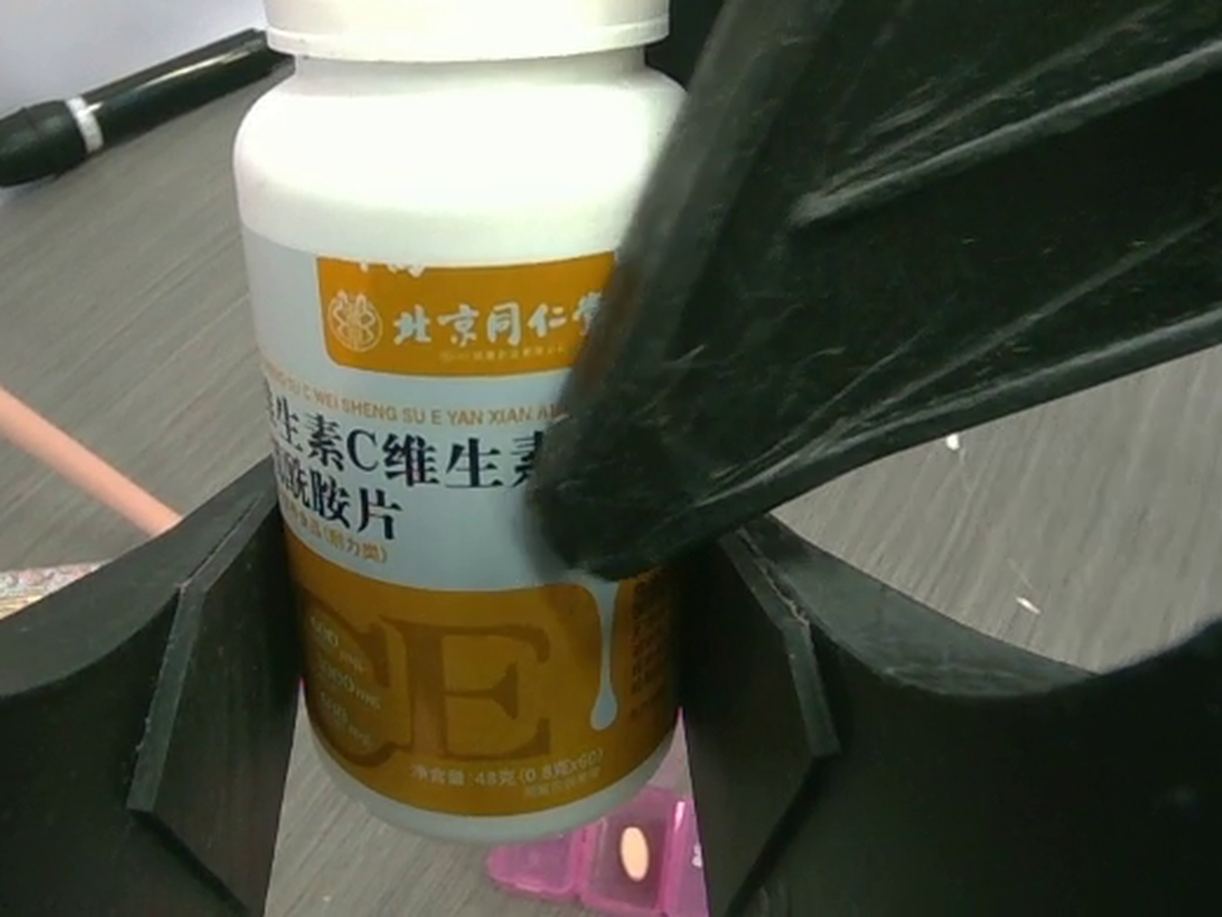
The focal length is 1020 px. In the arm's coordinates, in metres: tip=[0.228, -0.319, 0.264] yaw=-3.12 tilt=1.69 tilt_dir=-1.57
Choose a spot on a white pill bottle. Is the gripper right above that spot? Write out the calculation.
White pill bottle: pixel (446, 148)
Spot straight below the gripper: below the picture
Gap right in the picture ≈ 0.006 m
Gap up in the picture ≈ -0.021 m, after correcting for the viewing angle (in raw pixels, the point is above the landing spot)
Picture right, in the arm's axes = (cos(yaw), sin(yaw)) = (cos(-3.12), sin(-3.12)) = (-1.000, -0.022)
Picture up, in the arm's axes = (-sin(yaw), cos(yaw)) = (0.022, -1.000)
Move = gap right × picture right + gap up × picture up = 0.006 × (-1.000, -0.022) + (-0.021) × (0.022, -1.000) = (-0.006, 0.021) m
New position = tip + move = (0.228, -0.319) + (-0.006, 0.021) = (0.222, -0.298) m
Length of the move = √((-0.006)² + 0.021²) = 0.022 m
Lined up (within 0.02 m)? 0.022 ≥ 0.02, so no
